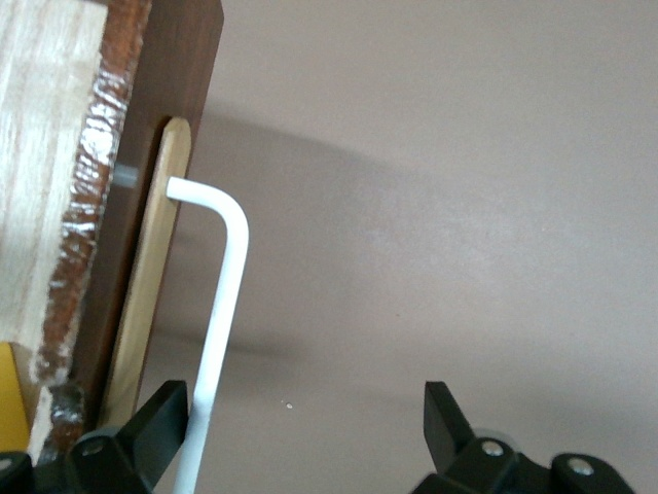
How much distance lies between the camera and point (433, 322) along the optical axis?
0.306 metres

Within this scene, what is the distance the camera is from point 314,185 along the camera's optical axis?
0.965 feet

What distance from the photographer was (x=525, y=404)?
31.6cm

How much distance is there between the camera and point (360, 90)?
0.974ft

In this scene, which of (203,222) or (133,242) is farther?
(203,222)

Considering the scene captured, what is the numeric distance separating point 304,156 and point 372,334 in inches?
5.59

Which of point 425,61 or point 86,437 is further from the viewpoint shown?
point 425,61

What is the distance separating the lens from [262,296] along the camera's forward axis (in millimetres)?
291

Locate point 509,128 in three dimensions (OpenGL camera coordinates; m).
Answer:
(0.139, 0.097, -0.311)

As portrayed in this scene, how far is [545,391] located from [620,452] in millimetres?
86

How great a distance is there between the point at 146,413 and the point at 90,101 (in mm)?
94

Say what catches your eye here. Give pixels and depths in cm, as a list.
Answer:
- handle bar (221, 298): 13.6 cm

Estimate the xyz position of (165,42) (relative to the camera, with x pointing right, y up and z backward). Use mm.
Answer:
(-52, 65, -123)

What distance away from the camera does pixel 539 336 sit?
0.317 m

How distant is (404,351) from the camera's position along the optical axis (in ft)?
0.998

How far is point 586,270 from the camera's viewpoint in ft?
1.053

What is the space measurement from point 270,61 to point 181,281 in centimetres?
17.2

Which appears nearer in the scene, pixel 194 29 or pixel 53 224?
pixel 194 29
